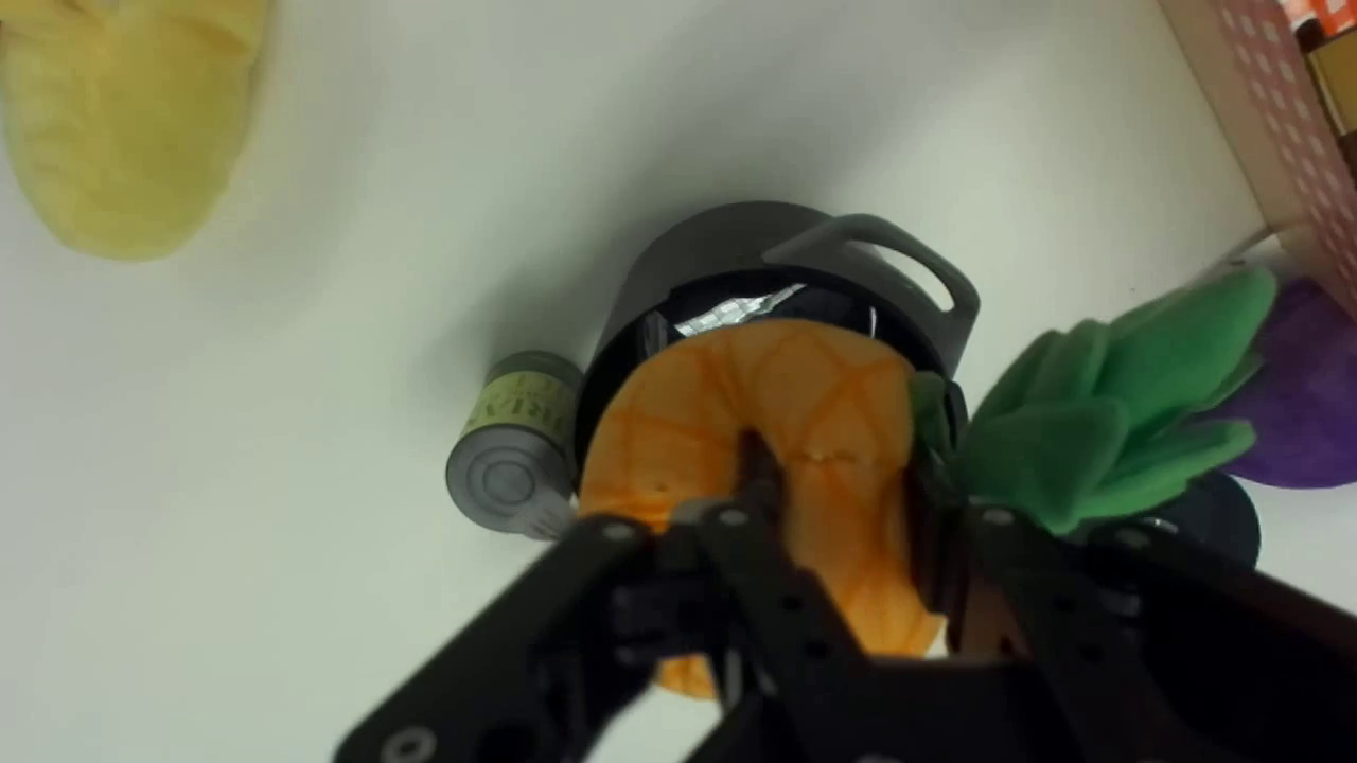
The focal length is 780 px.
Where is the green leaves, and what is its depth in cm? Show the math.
Position in the image: (1124, 402)
Edges: (1097, 321), (1158, 503)
Span in pixels = sqrt((1158 - 1097)^2 + (503 - 321)^2) = 192 px
Actual span: about 3.5 cm
Distance = focal length * actual span / span in pixels = 780 * 3.5 / 192 = 14.2 cm
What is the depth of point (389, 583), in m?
0.370
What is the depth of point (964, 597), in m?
0.128
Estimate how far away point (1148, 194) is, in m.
0.286
